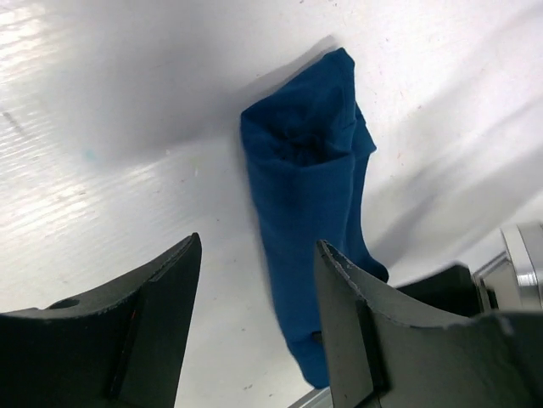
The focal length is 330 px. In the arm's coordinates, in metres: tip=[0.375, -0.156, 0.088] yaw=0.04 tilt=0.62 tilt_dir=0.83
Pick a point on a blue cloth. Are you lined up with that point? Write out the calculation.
Blue cloth: at (308, 144)
Going straight down, the gripper lands at: (207, 185)
Error right in the image ~ 0.066 m
Error up in the image ~ 0.022 m
Image right, in the arm's axes = (cos(yaw), sin(yaw)) = (cos(0.04), sin(0.04)) = (0.999, 0.040)
Image up, in the arm's axes = (-sin(yaw), cos(yaw)) = (-0.040, 0.999)
Move = error right * image right + error up * image up = 0.066 * (0.999, 0.040) + 0.022 * (-0.040, 0.999) = (0.065, 0.025) m
Goal = tip + move = (0.375, -0.156) + (0.065, 0.025) = (0.440, -0.131) m
Distance to move = sqrt(0.065**2 + 0.025**2) = 0.070 m
Lined up (within 0.02 m)? 0.070 >= 0.02, so no
